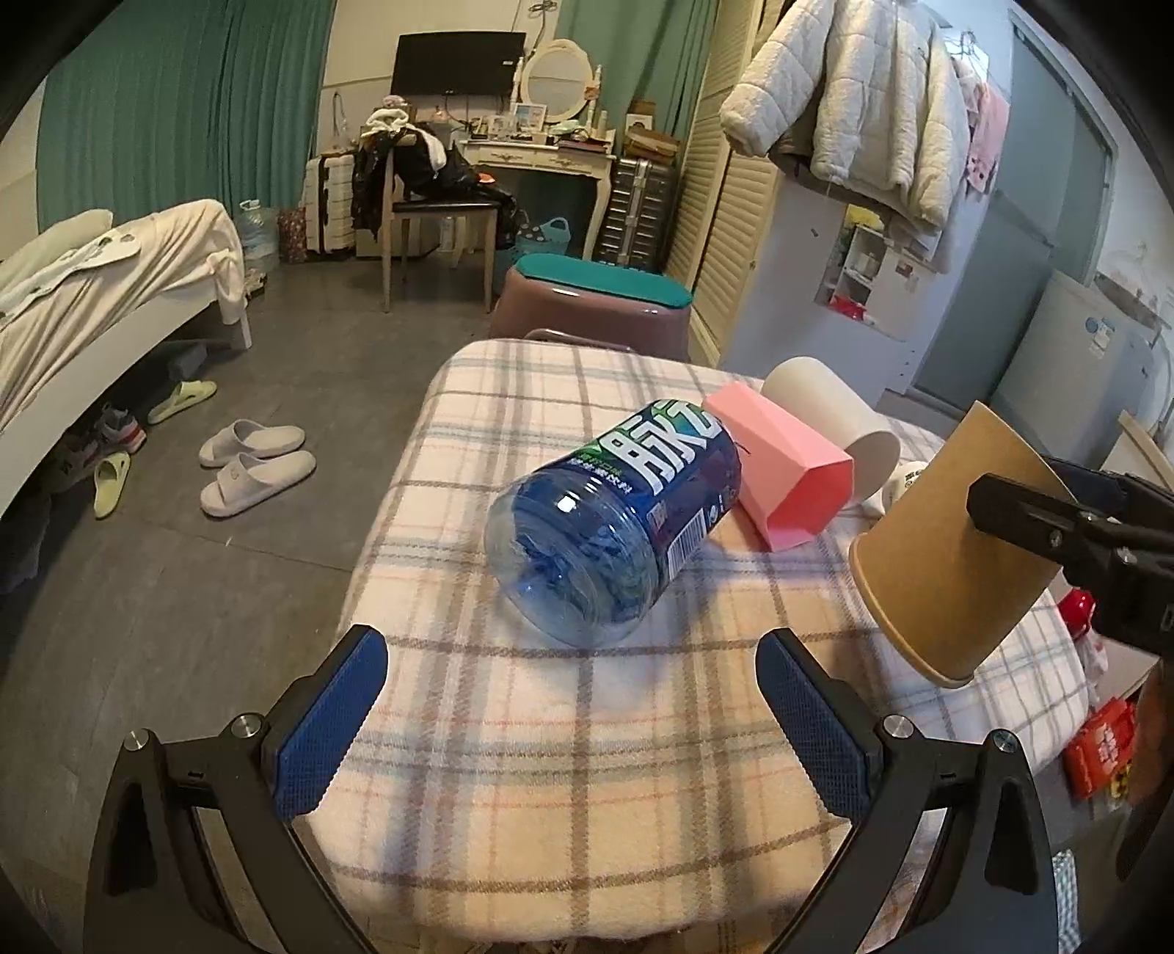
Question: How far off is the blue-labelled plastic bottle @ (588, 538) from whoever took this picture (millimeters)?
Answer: I'd say 148 millimeters.

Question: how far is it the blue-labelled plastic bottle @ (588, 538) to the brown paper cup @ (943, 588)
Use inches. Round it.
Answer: 5 inches

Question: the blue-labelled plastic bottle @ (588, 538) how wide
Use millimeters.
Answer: Maybe 61 millimeters.

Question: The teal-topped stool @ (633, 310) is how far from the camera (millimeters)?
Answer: Close to 654 millimeters.

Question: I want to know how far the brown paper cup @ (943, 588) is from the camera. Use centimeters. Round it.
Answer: The camera is 12 centimeters from the brown paper cup @ (943, 588).

